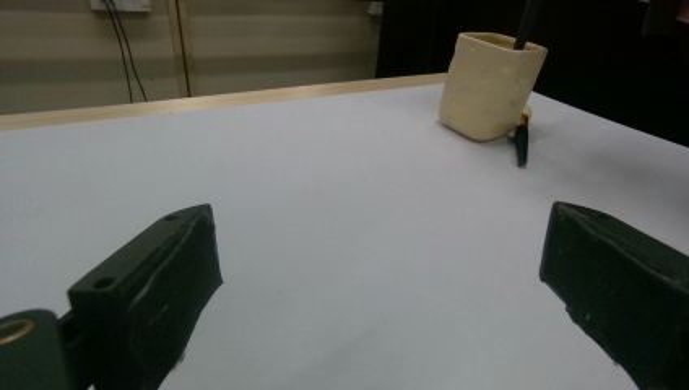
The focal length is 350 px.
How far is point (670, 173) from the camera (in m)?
0.42
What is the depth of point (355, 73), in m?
1.88
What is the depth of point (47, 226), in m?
0.23
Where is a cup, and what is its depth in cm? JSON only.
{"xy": [494, 70], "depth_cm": 37.6}
